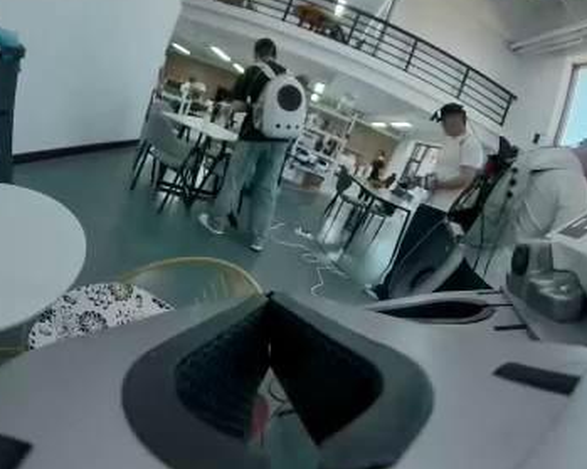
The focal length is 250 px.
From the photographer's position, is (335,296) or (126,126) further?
(126,126)

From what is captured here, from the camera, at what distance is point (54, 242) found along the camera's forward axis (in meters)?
0.466

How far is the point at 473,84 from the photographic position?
4174mm

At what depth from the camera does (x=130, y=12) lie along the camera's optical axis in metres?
1.579

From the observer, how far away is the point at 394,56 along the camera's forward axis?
153.84 inches

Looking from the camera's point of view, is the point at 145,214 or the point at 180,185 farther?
the point at 180,185

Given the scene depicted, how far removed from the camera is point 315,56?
386.6cm

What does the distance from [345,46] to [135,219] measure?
14.461 ft

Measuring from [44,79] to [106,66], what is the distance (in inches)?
29.00

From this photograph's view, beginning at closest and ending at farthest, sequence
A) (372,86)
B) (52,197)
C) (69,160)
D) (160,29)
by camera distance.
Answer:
1. (52,197)
2. (69,160)
3. (160,29)
4. (372,86)

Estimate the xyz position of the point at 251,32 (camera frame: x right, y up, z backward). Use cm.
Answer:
(-75.0, 372.9, -369.9)

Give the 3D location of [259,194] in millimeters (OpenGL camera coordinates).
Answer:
(-278, 328, -2075)

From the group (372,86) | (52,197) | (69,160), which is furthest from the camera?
(372,86)

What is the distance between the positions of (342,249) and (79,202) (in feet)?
8.390

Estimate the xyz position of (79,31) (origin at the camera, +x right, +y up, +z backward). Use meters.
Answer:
(-1.788, 1.572, -1.218)

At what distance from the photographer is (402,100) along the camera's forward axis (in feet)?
13.614

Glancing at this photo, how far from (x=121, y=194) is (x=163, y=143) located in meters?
0.617

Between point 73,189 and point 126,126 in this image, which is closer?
point 73,189

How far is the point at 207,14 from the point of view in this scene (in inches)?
138.80

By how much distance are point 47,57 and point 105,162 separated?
120.6cm

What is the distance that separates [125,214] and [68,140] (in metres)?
1.118

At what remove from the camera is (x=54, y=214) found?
525 millimetres

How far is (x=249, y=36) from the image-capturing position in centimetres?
374.4
